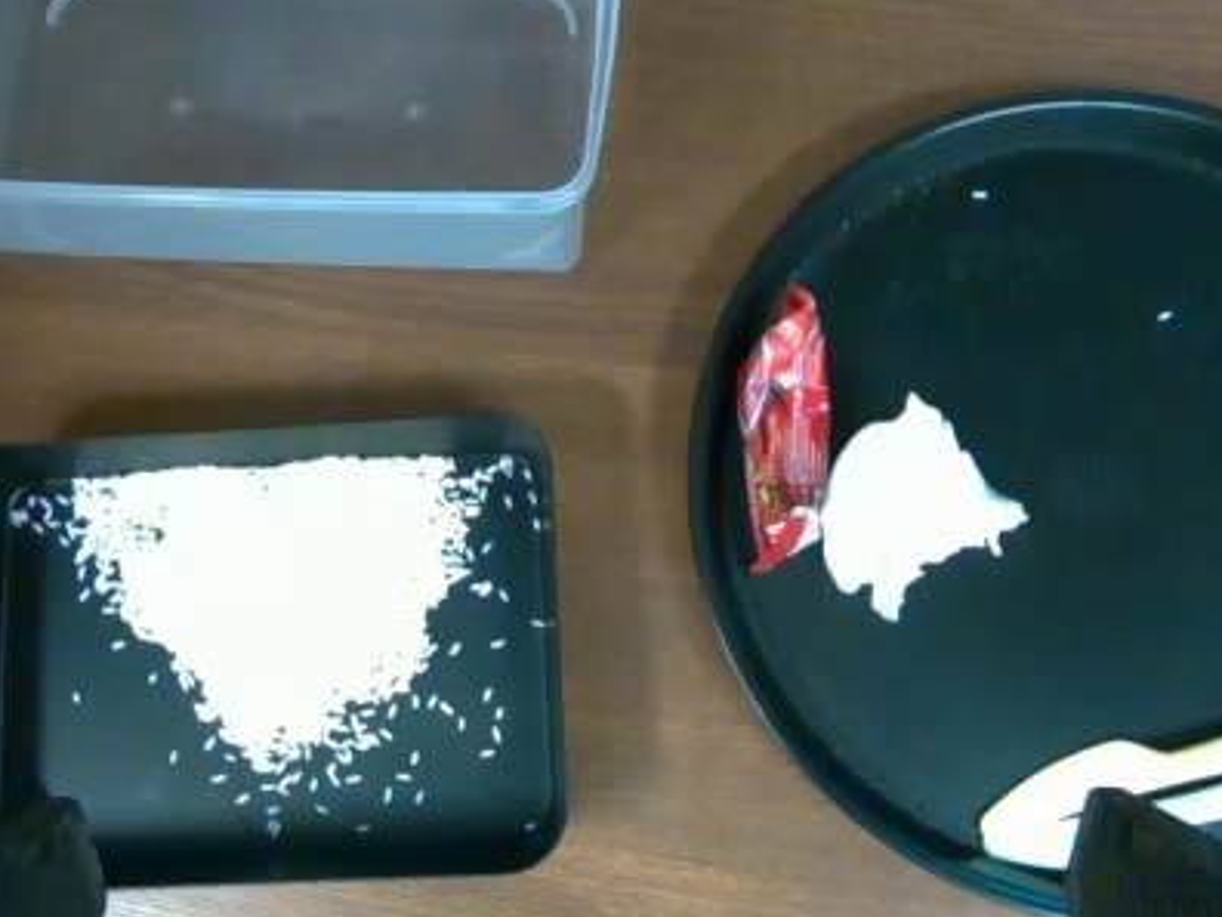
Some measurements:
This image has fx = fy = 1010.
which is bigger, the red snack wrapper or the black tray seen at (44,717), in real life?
the black tray
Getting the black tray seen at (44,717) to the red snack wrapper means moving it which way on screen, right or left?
right
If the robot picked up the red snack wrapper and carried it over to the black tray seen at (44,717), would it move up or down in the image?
down
